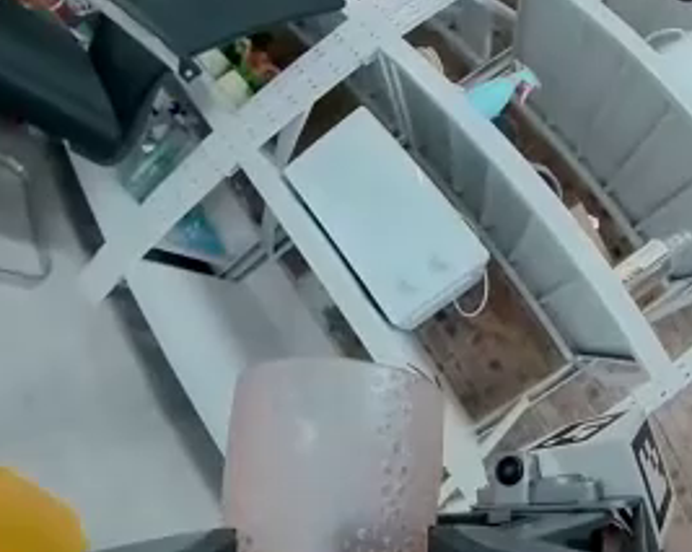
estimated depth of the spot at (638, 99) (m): 0.879
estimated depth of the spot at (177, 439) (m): 0.945
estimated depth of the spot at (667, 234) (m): 1.113
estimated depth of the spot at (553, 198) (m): 0.774
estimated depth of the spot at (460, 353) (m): 1.432
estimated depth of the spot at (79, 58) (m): 0.844
